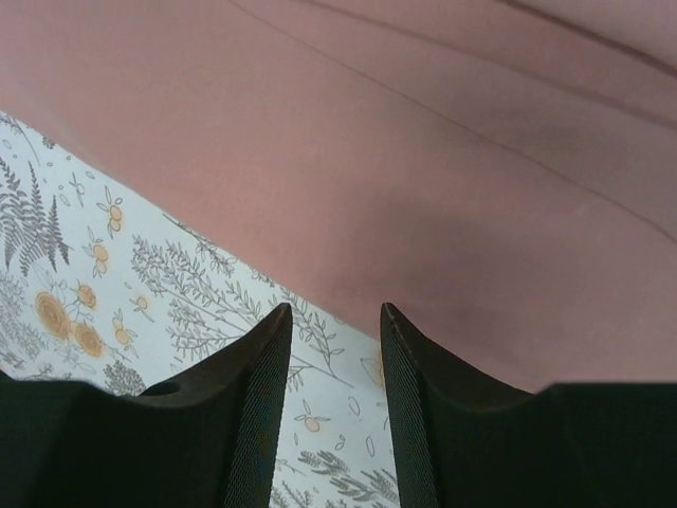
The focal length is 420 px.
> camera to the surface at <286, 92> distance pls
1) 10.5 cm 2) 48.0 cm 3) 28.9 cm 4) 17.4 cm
4) 17.4 cm
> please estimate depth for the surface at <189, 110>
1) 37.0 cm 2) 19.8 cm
2) 19.8 cm
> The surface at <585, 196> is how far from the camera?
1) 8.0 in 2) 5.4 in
2) 5.4 in
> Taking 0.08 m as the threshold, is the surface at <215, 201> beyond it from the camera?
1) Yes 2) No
1) Yes
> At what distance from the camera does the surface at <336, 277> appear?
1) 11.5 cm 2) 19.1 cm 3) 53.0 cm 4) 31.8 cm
2) 19.1 cm
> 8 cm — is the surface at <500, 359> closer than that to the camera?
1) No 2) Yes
1) No
